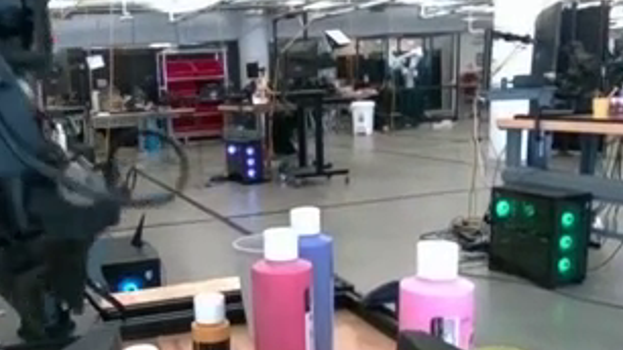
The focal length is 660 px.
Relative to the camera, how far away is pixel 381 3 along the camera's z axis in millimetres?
5685

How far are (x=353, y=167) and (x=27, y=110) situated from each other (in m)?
5.457

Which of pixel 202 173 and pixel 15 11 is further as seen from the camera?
pixel 202 173

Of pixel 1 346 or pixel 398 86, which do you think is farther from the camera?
pixel 398 86

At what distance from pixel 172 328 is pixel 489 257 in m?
3.400

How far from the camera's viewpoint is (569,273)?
3642 mm

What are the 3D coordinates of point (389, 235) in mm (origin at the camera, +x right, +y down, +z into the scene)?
(476, 385, 4279)

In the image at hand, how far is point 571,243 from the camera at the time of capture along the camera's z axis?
3.631 metres

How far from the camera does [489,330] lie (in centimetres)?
300.1

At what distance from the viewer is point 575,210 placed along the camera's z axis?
362.6 cm

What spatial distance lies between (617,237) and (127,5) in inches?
146.13

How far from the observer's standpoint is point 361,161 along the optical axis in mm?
5924

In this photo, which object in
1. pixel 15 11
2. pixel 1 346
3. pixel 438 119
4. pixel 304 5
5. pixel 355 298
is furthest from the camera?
pixel 438 119

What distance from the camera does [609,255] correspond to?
418.5 cm

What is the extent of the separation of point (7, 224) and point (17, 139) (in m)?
0.087

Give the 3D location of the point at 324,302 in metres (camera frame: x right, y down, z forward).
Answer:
(0.010, 0.109, 0.569)

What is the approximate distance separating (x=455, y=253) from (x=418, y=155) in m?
5.588

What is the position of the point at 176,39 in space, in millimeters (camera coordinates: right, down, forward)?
(-1090, -1075, 5307)

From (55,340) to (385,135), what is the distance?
534.9cm

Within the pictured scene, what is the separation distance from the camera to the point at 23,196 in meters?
0.454

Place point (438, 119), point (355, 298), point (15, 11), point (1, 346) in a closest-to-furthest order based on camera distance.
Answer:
point (15, 11)
point (1, 346)
point (355, 298)
point (438, 119)

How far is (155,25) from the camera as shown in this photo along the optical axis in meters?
5.229

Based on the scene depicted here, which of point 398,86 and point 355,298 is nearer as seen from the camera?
point 355,298
